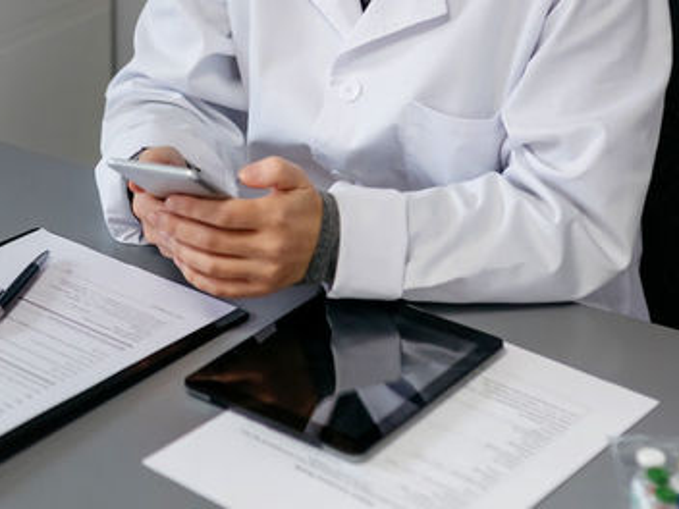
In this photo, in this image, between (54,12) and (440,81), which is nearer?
(440,81)

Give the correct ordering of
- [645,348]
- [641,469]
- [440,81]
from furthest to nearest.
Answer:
[440,81], [645,348], [641,469]

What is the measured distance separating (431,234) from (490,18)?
0.25 meters

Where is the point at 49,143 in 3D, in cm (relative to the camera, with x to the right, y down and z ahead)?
(-44, -17, 232)

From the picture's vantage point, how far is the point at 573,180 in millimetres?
1227

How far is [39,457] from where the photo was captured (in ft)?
3.12

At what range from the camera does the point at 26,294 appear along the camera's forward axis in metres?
1.14

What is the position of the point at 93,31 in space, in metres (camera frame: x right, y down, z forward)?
(-0.37, -0.34, 2.35)

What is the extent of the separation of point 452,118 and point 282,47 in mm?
178

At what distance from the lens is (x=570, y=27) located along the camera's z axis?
1.26m

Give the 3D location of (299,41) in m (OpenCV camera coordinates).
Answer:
(-0.04, -0.19, 1.42)

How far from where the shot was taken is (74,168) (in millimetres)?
1404

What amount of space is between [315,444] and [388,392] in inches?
3.1

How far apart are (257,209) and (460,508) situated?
32 cm

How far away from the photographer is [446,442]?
99 centimetres

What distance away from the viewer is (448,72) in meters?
1.35

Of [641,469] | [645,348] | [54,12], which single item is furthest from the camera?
[54,12]

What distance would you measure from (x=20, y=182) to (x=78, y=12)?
99cm

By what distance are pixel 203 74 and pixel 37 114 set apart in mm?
882

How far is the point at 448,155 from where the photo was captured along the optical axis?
1363 millimetres

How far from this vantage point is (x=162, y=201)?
118 cm

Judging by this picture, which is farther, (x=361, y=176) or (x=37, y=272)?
(x=361, y=176)

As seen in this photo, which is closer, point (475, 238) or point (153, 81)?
point (475, 238)
